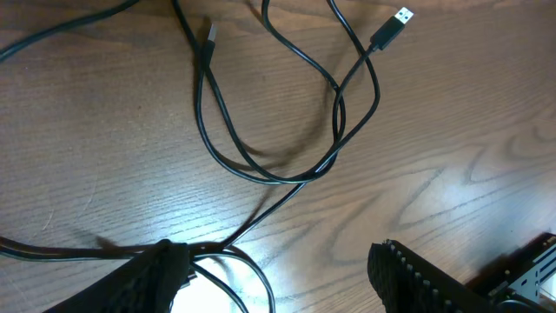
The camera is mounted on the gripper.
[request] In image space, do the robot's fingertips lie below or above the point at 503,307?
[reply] above
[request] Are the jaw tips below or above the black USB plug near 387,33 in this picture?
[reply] below
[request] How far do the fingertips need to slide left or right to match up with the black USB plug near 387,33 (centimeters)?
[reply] right by 9.3 centimeters
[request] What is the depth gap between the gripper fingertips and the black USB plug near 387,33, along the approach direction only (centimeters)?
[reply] 19.4 centimeters
